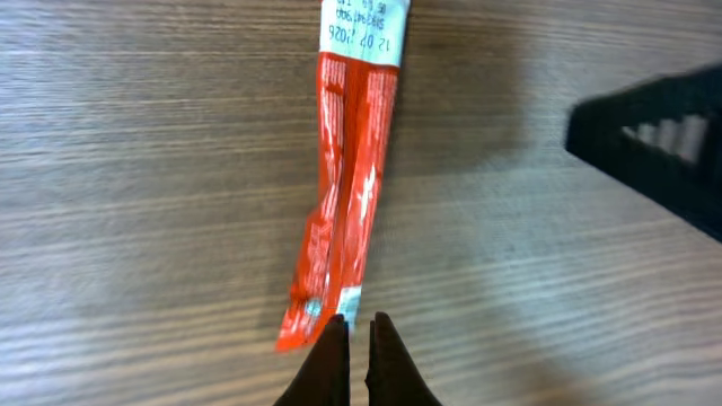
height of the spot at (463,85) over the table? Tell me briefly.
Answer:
It's 0.0cm up.
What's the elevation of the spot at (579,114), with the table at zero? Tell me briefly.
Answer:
It's 4.5cm up.
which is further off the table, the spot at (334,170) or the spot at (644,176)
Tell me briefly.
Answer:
It's the spot at (644,176).
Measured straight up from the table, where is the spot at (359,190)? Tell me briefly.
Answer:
It's 1.7cm up.
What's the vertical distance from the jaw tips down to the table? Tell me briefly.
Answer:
I'd estimate 6.2cm.
